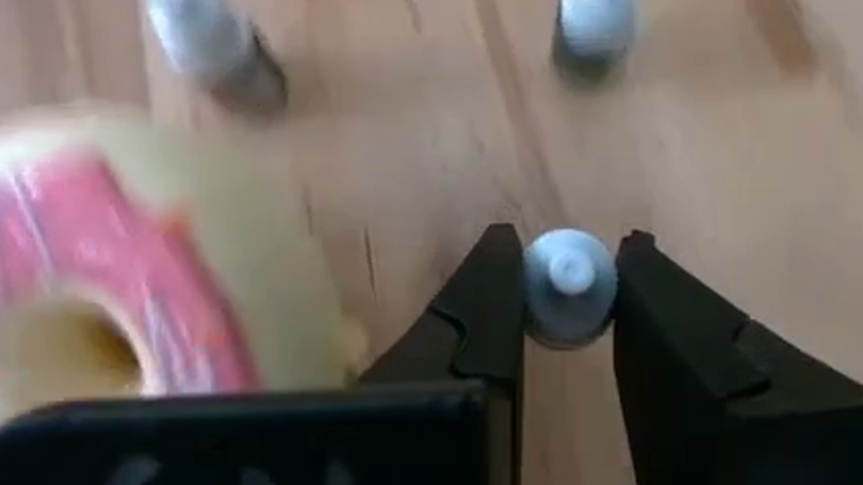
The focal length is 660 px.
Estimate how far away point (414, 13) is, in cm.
18.1
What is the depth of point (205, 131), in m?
0.168
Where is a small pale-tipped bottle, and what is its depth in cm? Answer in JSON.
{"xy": [209, 37], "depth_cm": 13.8}
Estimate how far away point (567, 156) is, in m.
0.172
